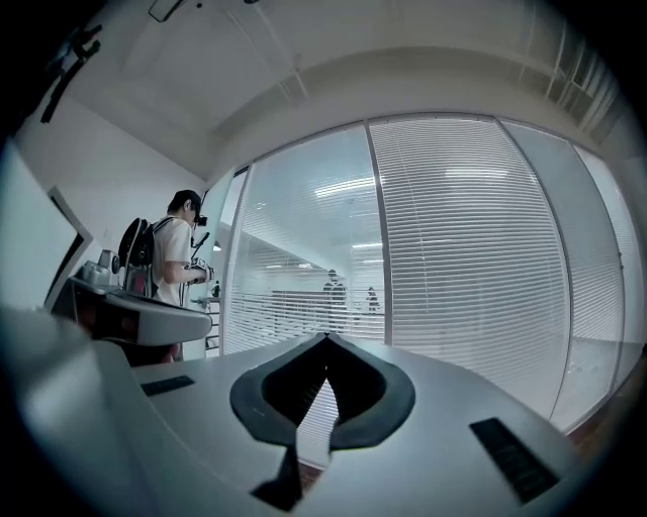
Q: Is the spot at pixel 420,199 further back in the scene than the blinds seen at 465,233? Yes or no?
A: Yes
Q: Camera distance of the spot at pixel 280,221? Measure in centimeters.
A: 86.1 centimeters
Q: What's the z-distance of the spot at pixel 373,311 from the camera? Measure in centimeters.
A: 57.9 centimeters
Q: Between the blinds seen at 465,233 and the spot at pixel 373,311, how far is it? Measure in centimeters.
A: 50.9 centimeters
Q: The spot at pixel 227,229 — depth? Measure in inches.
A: 41.9 inches
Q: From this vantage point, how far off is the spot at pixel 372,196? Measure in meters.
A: 0.686 meters
